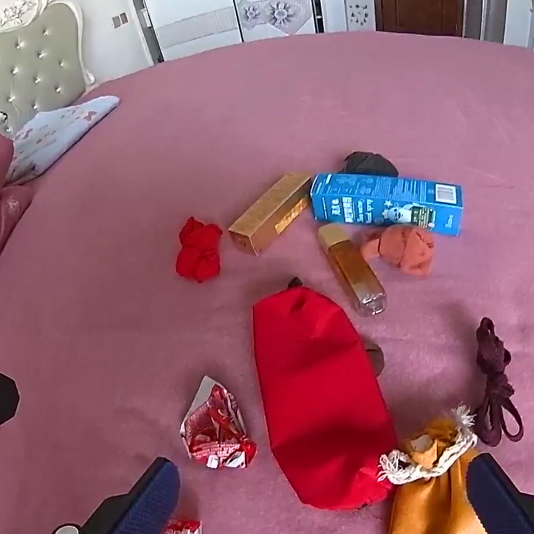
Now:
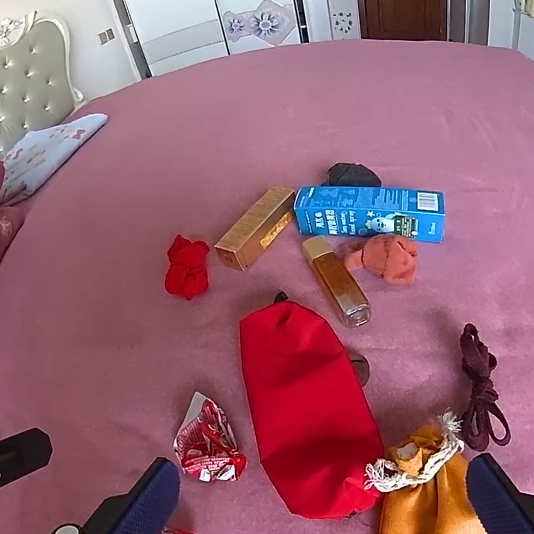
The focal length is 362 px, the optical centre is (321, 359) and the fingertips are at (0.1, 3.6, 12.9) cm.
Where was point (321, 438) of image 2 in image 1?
[334, 427]
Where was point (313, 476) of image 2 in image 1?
[325, 466]
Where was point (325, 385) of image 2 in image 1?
[339, 373]
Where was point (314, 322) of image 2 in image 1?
[330, 310]
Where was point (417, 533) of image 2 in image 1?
[429, 526]
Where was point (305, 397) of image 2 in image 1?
[320, 385]
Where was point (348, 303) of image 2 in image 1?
[364, 292]
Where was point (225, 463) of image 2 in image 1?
[234, 450]
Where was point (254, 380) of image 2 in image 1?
[266, 366]
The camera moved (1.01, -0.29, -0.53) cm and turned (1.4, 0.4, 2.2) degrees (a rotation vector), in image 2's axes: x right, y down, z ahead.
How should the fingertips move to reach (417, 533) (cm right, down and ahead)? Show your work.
Same point in image 1: (429, 526)
Lens distortion: too large to triangulate
Estimated depth ≈ 22.6 cm
Right of the camera ≈ 6.8 cm
Down from the camera ≈ 12.2 cm
From the fingertips = (right, down, depth) − fingertips = (6.8, 12.2, 22.6) − (0.1, 3.6, 12.9) = (6.7, 8.6, 9.7) cm
Between the fingers? no
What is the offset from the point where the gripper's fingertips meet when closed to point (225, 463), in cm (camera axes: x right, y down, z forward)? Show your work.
Same point in image 1: (234, 450)
Lens distortion: too large to triangulate
Estimated depth ≈ 25.6 cm
Right of the camera ≈ -7.2 cm
Down from the camera ≈ 7.8 cm
From the fingertips = (right, down, depth) − fingertips = (-7.2, 7.8, 25.6) − (0.1, 3.6, 12.9) = (-7.3, 4.2, 12.7) cm
Between the fingers? no
